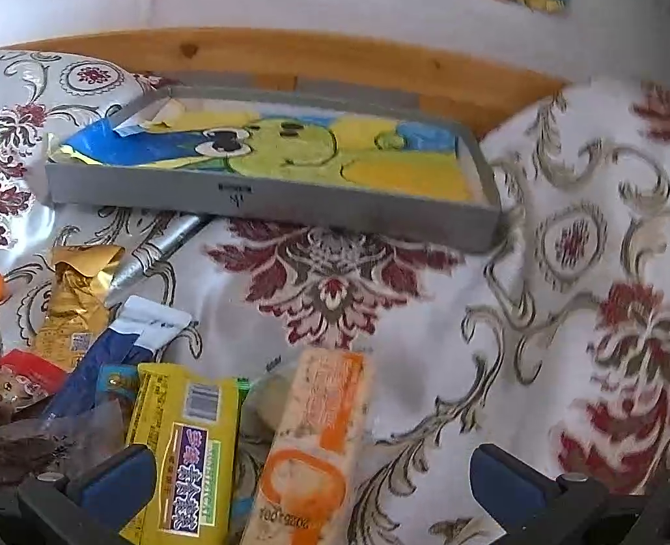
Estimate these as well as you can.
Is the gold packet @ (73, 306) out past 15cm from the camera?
Yep.
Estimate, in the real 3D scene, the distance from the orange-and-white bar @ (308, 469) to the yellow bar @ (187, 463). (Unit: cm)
5.7
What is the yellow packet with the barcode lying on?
The patterned fabric
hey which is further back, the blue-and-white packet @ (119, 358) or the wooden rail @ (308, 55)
wooden rail
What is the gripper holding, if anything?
Nothing, it looks open and empty
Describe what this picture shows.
Several packaged items and a grey tray with a colourful cartoon picture in it lie on white fabric with a red and grey floral pattern, with two gripper fingers at the bottom edge.
